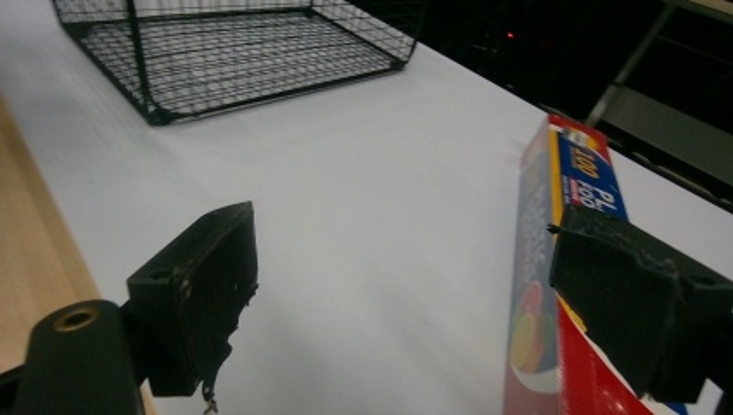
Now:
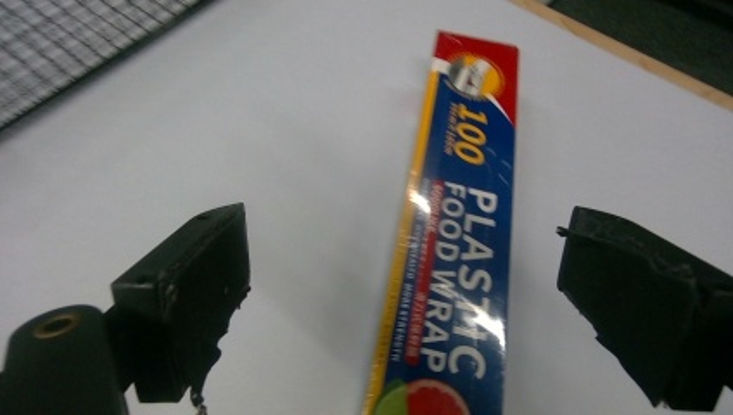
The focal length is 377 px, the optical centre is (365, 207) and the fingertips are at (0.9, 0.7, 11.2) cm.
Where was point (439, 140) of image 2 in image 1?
[567, 162]
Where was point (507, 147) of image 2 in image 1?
[611, 175]
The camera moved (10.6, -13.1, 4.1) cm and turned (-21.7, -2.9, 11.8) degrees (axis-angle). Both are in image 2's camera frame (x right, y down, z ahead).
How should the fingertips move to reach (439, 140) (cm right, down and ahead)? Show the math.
Match in image 1: (567, 162)
Lens distortion: small
Without the rotation = (567, 162) rotated by (21.7, 2.9, -11.8) degrees = (594, -55)
Parallax in y = -55 − 140 = -195 px
Pixels from centre = -55 − 207 = -262 px
Depth = (focal length × move down − pixels from centre × move ahead) ÷ parallax = (377 × (-13.1) − (-262) × 4.1) ÷ (-195) = (-4938.7 − (-1074.2)) ÷ (-195) = -3864.5 ÷ (-195) = 19.8 cm
Right of the camera = (x − centre x) × depth ÷ focal length = (439 − 365) × 19.8 ÷ 377 = 3.9 cm
Down from the camera = (y − centre y) × depth ÷ focal length = (140 − 207) × 19.8 ÷ 377 = -3.5 cm
Offset = (right, down, depth) − fingertips = (3.9, -3.5, 19.8) − (0.9, 0.7, 11.2) = (3.0, -4.2, 8.6) cm
Between the fingers? no
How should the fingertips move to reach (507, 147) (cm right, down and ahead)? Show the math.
Match in image 1: (611, 175)
Lens distortion: small
Without the rotation = (611, 175) rotated by (21.7, 2.9, -11.8) degrees = (648, -50)
Parallax in y = -50 − 147 = -197 px
Pixels from centre = -50 − 207 = -257 px
Depth = (focal length × move down − pixels from centre × move ahead) ÷ parallax = (377 × (-13.1) − (-257) × 4.1) ÷ (-197) = (-4938.7 − (-1053.7)) ÷ (-197) = -3885 ÷ (-197) = 19.7 cm
Right of the camera = (x − centre x) × depth ÷ focal length = (507 − 365) × 19.7 ÷ 377 = 7.4 cm
Down from the camera = (y − centre y) × depth ÷ focal length = (147 − 207) × 19.7 ÷ 377 = -3.1 cm
Offset = (right, down, depth) − fingertips = (7.4, -3.1, 19.7) − (0.9, 0.7, 11.2) = (6.5, -3.8, 8.5) cm
Between the fingers? no
